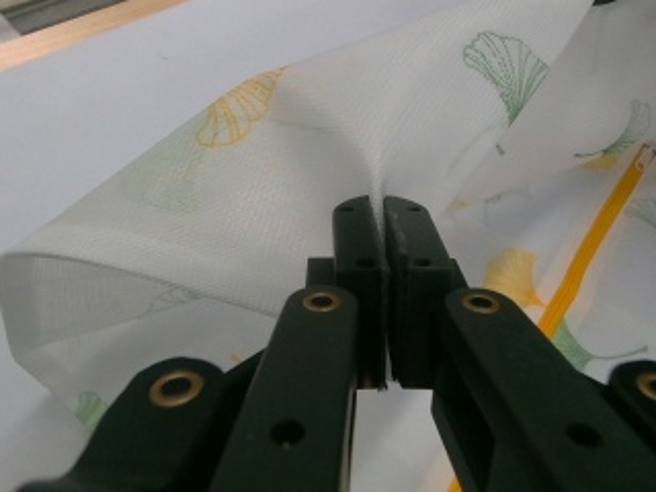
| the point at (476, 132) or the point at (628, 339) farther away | the point at (628, 339) |
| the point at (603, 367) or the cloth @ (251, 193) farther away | the point at (603, 367) |
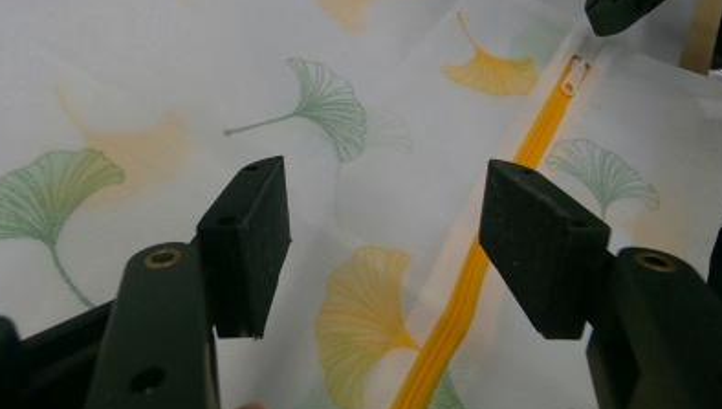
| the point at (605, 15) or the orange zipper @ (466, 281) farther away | the point at (605, 15) |
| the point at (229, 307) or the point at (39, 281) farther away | the point at (39, 281) |
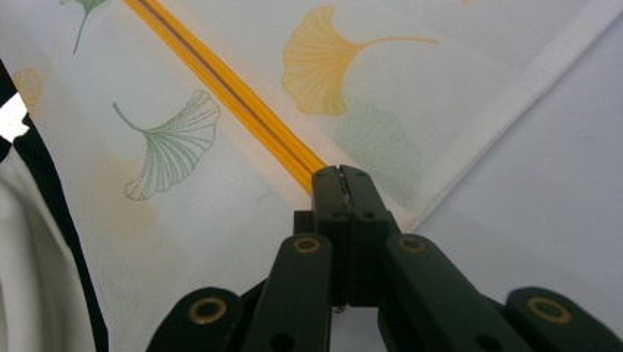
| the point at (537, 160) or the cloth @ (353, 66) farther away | the cloth @ (353, 66) |
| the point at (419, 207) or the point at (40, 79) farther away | the point at (40, 79) |
